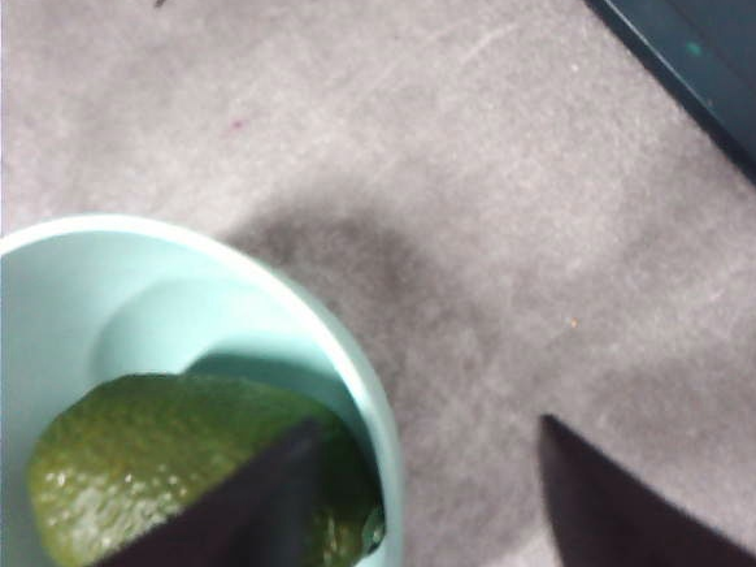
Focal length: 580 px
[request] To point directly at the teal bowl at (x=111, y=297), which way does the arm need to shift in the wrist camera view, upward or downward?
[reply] up
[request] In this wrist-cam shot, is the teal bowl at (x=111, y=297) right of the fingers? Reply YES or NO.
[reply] NO
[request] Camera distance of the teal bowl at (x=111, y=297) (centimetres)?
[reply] 15.2 cm
